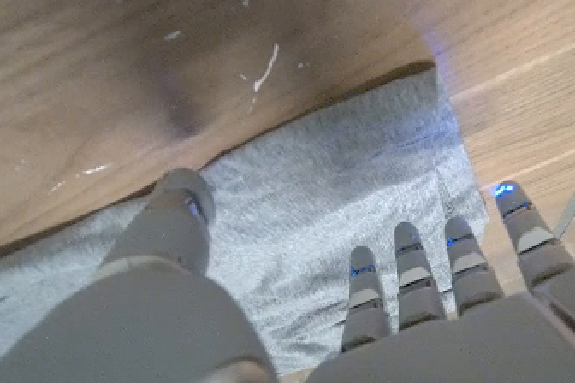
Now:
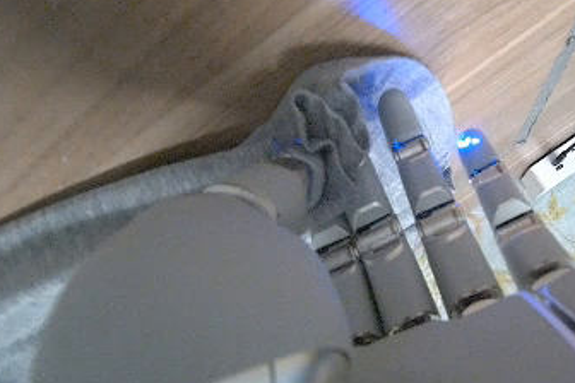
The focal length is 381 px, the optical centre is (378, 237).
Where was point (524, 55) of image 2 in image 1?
[547, 175]
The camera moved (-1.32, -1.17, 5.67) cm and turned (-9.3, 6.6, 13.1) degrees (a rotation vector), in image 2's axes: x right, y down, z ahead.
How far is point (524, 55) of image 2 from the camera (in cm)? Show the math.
Match in image 1: (547, 175)
Lens distortion: small, but non-square pixels can throw off triangulation
Depth by eye ≈ 24.3 cm
